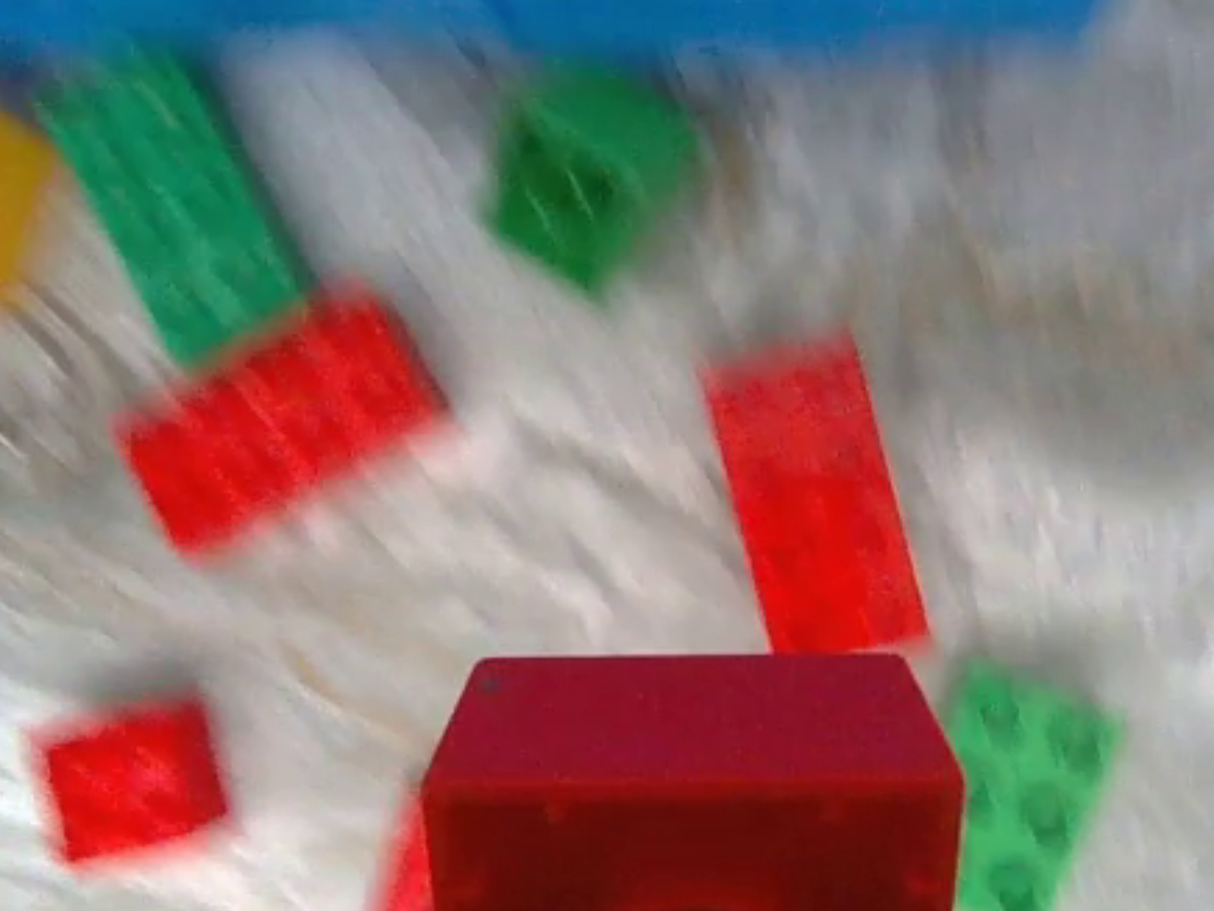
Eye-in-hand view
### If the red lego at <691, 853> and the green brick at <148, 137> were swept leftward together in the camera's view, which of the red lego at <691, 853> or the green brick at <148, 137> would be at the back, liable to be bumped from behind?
the red lego

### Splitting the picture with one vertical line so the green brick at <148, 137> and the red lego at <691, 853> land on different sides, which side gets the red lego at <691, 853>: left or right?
right

